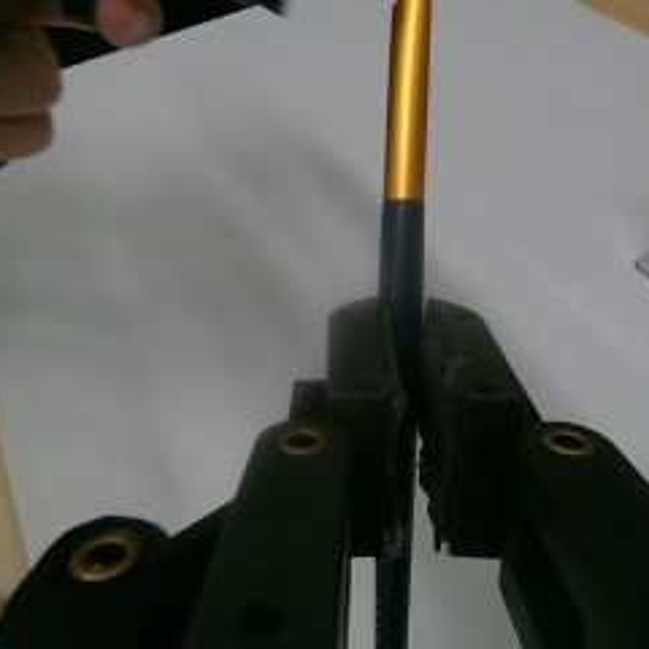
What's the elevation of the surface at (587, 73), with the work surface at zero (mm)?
0 mm
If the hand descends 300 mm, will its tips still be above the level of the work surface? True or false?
false
